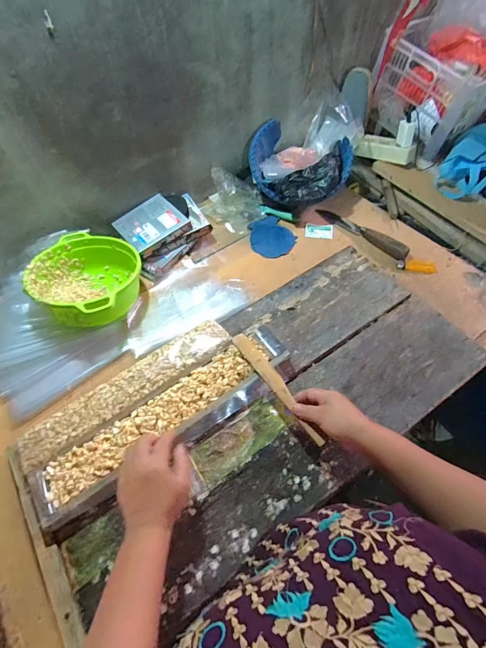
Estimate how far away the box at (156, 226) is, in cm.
77.3
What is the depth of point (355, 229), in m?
0.782
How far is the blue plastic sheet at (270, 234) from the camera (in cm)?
82.1
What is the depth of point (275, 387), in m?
0.522
